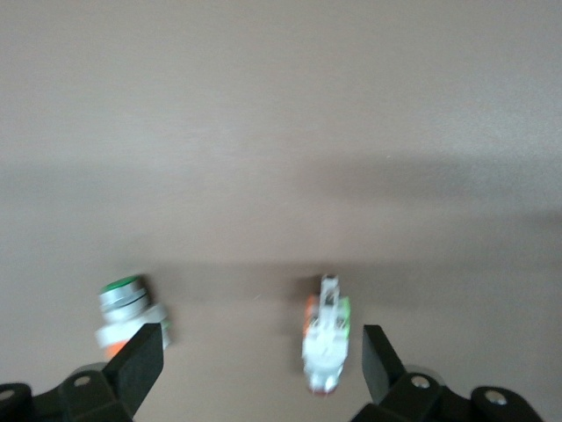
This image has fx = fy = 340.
Determine the physical width of the small white red button at (324, 339). [millimeters] Format: JSON
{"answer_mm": 32}
Need the small white red button at (324, 339)'s length. [millimeters] Format: JSON
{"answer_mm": 86}
Can you measure the small white red button at (324, 339) to the green cap at (119, 284) (millimeters)? Format: JSON
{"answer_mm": 161}
